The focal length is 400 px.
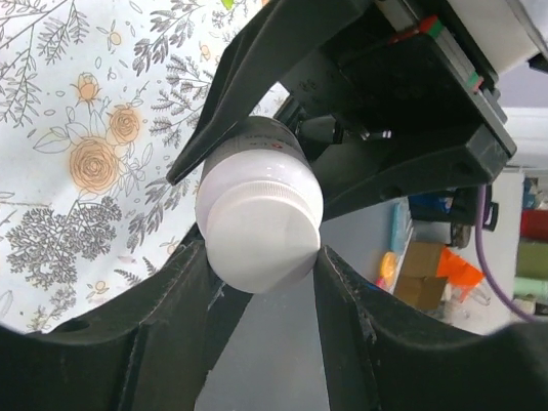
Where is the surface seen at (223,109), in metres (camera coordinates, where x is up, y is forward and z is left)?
(0.040, 0.164, 0.021)

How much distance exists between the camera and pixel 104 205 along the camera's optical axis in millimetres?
300

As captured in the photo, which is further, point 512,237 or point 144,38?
point 512,237

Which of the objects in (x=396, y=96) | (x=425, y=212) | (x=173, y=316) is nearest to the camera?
(x=173, y=316)

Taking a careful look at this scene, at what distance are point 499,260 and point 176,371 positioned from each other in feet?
9.23

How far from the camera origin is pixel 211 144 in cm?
17.4

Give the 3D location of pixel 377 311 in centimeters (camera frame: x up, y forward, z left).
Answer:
(-2.2, 8.4, -2.1)

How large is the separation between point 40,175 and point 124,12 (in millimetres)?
142

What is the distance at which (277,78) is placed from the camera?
152mm

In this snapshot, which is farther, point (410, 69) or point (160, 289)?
point (410, 69)

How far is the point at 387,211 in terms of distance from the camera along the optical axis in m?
0.86

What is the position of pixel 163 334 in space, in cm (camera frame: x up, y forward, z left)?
(-2.7, 8.4, 2.3)

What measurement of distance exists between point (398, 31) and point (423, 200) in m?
2.44

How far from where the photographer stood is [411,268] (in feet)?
7.54

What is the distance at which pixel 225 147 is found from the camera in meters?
0.16

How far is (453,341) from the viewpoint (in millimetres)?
64

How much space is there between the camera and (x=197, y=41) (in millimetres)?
370

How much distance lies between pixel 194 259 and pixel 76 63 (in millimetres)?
224

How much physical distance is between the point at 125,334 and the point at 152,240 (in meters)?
0.29

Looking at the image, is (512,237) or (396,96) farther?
(512,237)

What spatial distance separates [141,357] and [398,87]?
13.3 centimetres

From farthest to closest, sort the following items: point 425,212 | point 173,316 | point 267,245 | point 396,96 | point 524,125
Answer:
point 425,212 > point 524,125 > point 396,96 > point 267,245 > point 173,316

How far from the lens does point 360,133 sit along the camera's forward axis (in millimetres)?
201
